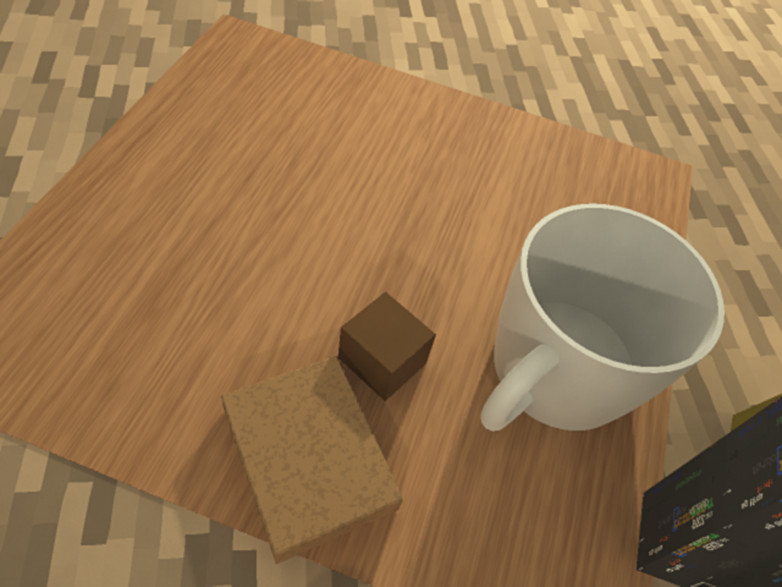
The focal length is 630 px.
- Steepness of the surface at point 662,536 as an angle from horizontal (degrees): 90
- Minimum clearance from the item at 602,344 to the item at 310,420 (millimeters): 42
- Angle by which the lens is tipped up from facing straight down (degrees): 35
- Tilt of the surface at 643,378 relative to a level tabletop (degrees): 90
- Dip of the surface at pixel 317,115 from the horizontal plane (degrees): 0
